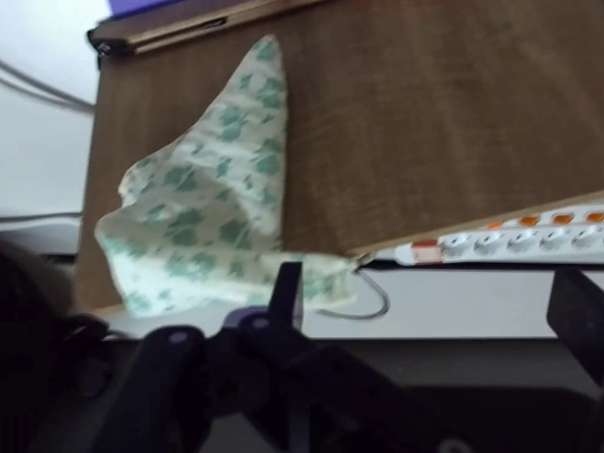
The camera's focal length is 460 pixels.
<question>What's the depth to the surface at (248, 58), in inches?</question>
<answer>12.7 inches</answer>
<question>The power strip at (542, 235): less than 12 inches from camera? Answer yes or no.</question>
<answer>No</answer>
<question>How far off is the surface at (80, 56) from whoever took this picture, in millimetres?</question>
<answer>450 millimetres</answer>
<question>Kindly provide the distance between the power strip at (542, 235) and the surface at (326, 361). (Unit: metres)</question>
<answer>0.537 metres</answer>
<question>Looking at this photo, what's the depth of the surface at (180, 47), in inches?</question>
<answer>15.9 inches</answer>
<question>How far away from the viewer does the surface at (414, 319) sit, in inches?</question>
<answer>27.7 inches</answer>
